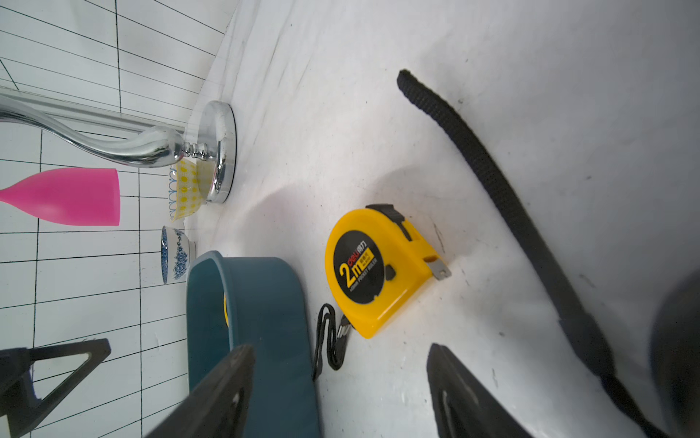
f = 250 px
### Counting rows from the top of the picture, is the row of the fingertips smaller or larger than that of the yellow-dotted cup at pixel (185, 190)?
The row number is larger for the fingertips.

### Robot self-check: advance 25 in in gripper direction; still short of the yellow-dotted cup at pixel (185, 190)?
No.

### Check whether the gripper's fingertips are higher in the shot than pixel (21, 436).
Yes.

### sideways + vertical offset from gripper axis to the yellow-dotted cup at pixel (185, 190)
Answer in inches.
Aligning the claw with the yellow-dotted cup at pixel (185, 190) in the end effector's frame takes 10.6 in left and 2.3 in down.

